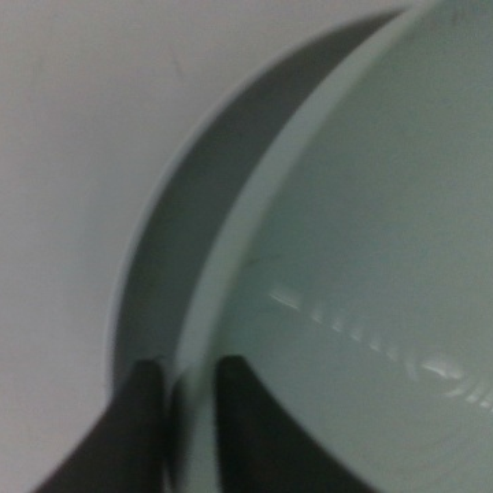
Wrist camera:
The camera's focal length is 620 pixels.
- if the hand moves 5 centimetres straight ahead, does it still fall short of the grey plastic bowl at pixel (186, 234)
- yes
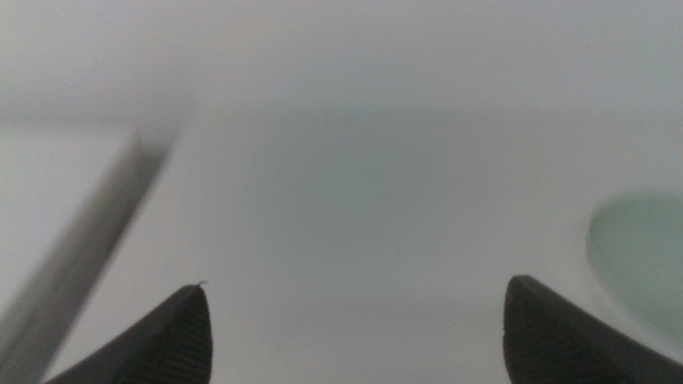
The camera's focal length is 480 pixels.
- if the hand moves 50 centimetres straight ahead, does it still fall short of the green bowl at pixel (640, 256)
- no
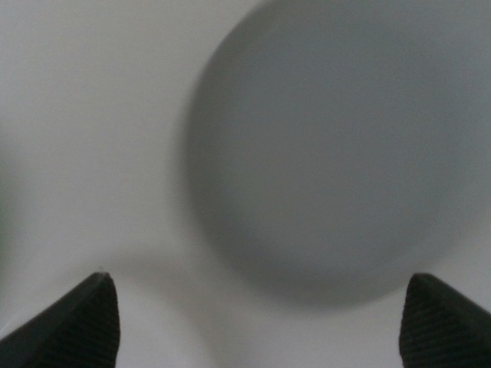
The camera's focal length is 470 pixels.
- if the hand moves 7 centimetres straight ahead, does it still fall short of the grey bowl at pixel (348, 156)
- yes
